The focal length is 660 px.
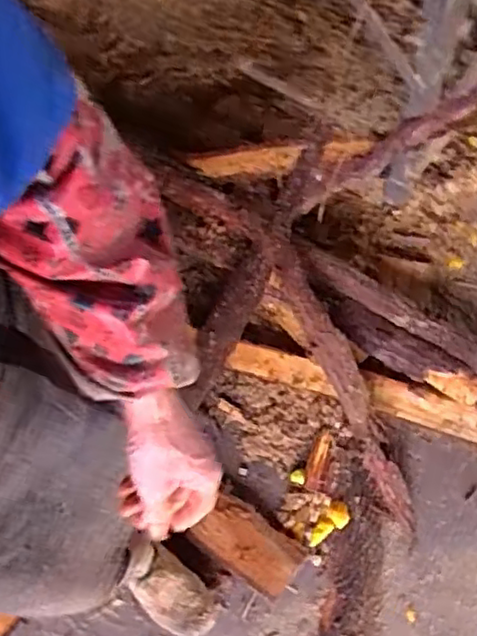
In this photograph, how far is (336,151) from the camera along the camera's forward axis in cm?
135.8

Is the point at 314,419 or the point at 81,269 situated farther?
the point at 314,419

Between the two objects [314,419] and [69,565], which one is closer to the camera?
[69,565]

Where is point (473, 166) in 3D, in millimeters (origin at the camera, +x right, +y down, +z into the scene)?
(551, -353, 1521)

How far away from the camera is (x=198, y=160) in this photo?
144.9cm

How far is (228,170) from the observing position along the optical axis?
1.450 m

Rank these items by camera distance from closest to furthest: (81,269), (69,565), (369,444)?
(81,269), (69,565), (369,444)

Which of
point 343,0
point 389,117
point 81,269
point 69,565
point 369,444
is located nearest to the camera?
point 81,269

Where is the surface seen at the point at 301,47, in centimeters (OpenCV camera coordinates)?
(16.9, -67.7, 174.3)

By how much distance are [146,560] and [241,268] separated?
58.3 centimetres

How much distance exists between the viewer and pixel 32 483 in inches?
27.27

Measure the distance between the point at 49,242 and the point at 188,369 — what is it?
13.3 cm

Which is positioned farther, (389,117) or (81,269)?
(389,117)

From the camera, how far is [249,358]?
53.05 inches

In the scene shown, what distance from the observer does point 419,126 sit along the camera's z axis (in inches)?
48.23

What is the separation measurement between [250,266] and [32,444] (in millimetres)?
760

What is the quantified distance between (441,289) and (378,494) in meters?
0.460

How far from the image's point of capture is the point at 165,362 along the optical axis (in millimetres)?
469

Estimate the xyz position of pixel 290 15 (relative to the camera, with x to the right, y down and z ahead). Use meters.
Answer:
(0.139, -0.743, 1.722)

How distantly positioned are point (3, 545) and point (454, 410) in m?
0.880

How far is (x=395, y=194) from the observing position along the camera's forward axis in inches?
58.18

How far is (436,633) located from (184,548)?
0.497 meters

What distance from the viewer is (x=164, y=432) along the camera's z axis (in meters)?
0.506
